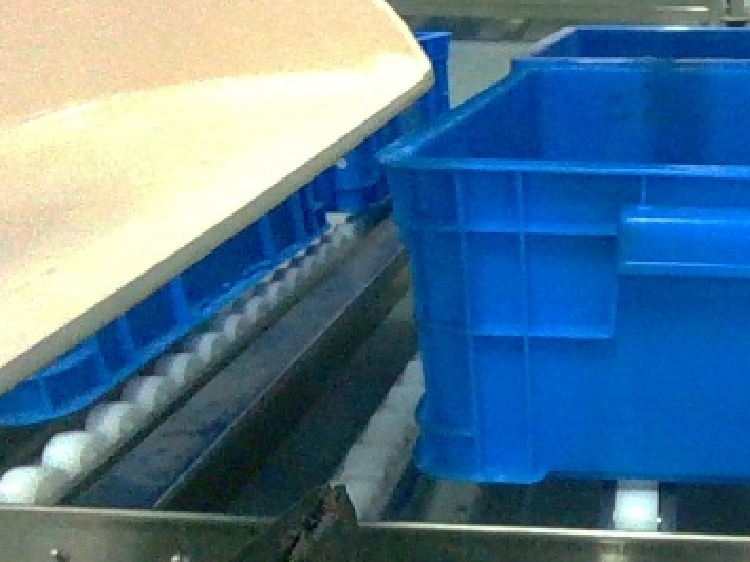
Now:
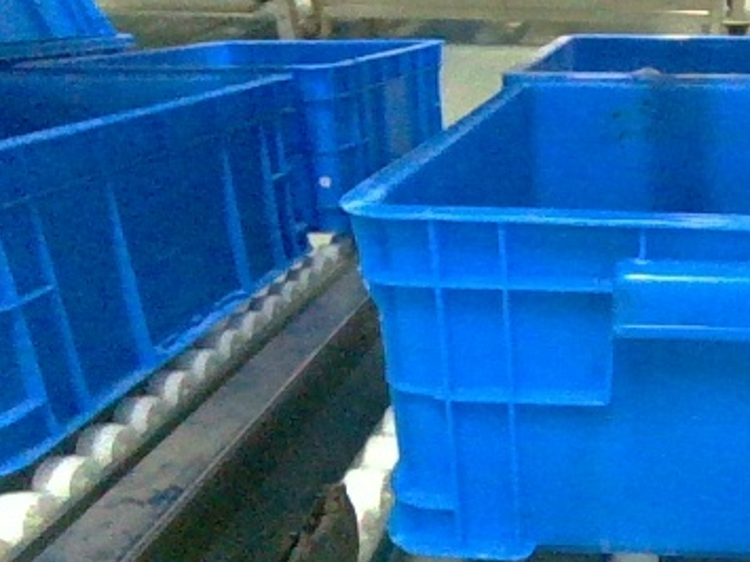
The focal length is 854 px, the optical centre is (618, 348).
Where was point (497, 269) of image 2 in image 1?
[515, 214]
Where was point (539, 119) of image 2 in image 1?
[546, 99]
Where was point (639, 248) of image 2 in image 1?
[640, 195]
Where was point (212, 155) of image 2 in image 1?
hidden
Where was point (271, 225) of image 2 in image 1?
[293, 203]
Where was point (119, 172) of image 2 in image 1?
hidden
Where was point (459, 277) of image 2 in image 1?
[481, 222]
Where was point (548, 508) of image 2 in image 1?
[558, 435]
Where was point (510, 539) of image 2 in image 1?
[524, 464]
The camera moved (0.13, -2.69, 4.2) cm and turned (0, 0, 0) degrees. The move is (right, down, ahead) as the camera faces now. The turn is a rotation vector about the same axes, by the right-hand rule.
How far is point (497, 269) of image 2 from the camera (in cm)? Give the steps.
In image 1: (515, 214)
Lens distortion: small
Without the rotation = (515, 214) rotated by (0, 0, 0) degrees = (515, 214)
Parallax in y = 214 - 269 = -55 px
Pixels from centre = 214 - 348 = -134 px
Depth = (focal length * move down - pixels from centre * move ahead) / parallax = (854 * (-2.69) - (-134) * 4.2) / (-55) = (-2297.26 - (-562.8)) / (-55) = -1734.46 / (-55) = 31.5 cm
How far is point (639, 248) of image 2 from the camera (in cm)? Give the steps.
In image 1: (640, 195)
Lens distortion: small
Without the rotation = (640, 195) rotated by (0, 0, 0) degrees = (640, 195)
Parallax in y = 195 - 248 = -53 px
Pixels from centre = 195 - 348 = -153 px
Depth = (focal length * move down - pixels from centre * move ahead) / parallax = (854 * (-2.69) - (-153) * 4.2) / (-53) = (-2297.26 - (-642.6)) / (-53) = -1654.66 / (-53) = 31.2 cm
